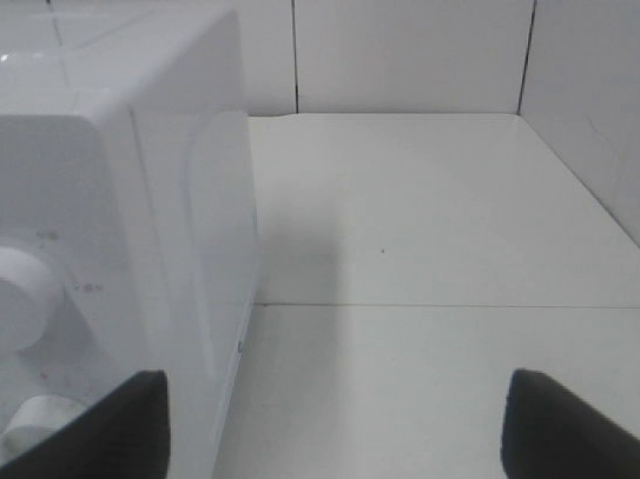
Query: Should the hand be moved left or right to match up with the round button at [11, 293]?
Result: With the gripper as reference, the round button at [11, 293] sits to the left.
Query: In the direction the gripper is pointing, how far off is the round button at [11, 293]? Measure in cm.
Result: The axial distance from the jaws to the round button at [11, 293] is 9.2 cm.
